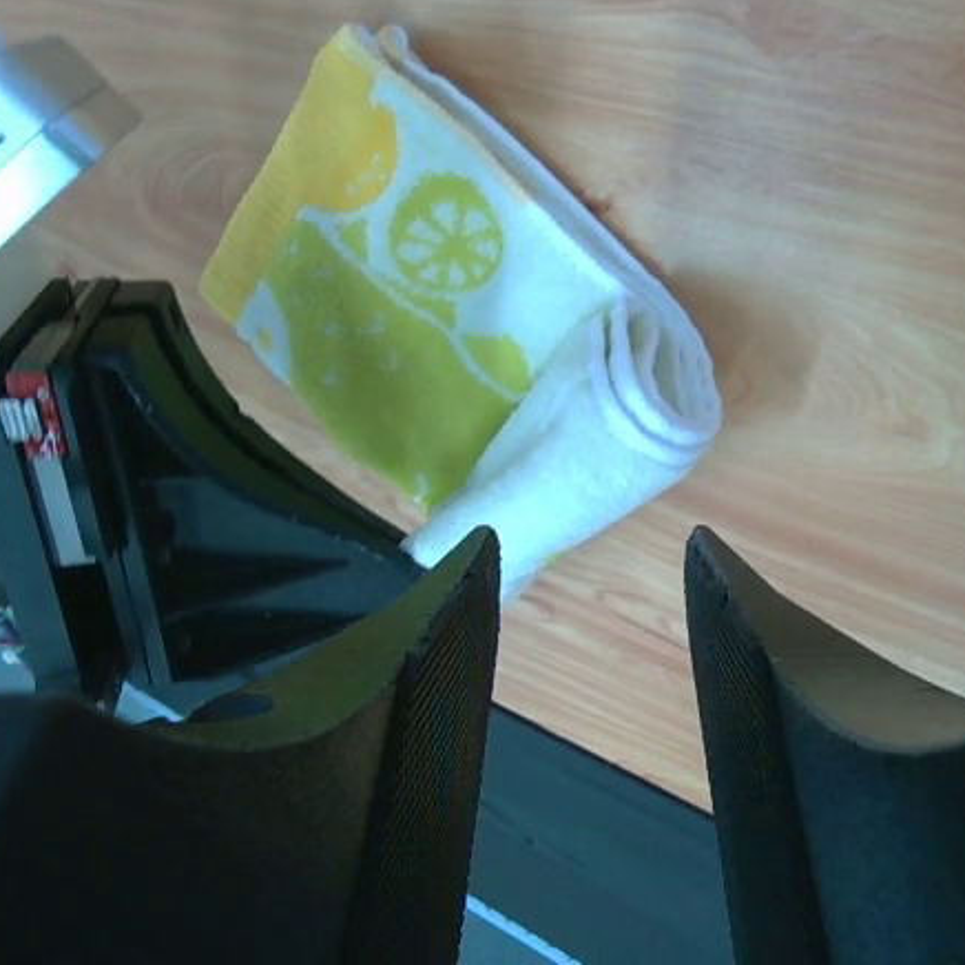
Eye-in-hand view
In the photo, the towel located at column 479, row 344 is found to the left of the gripper.
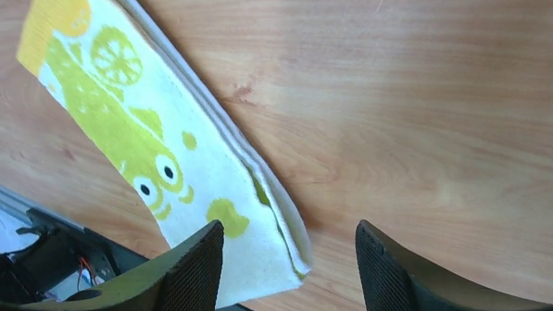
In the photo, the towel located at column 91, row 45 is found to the left of the gripper.
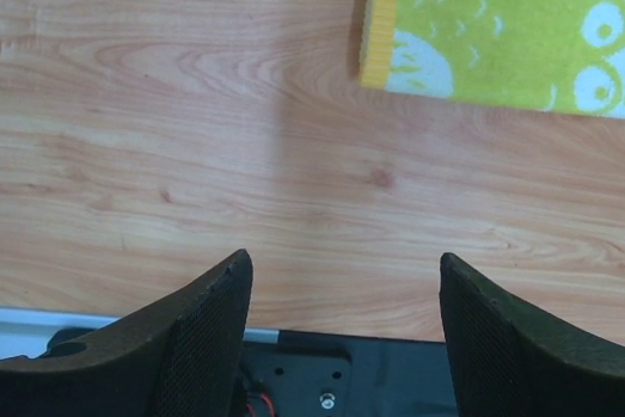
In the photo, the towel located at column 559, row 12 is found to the right of the gripper.
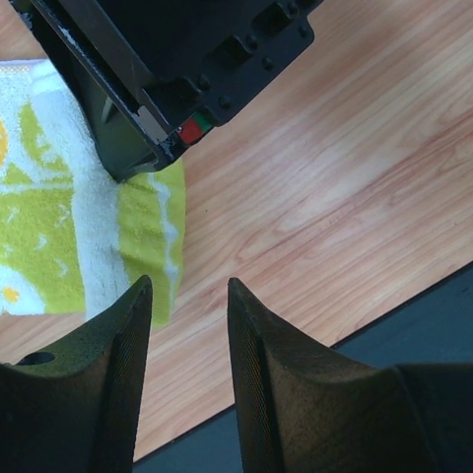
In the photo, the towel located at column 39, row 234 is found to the left of the gripper.
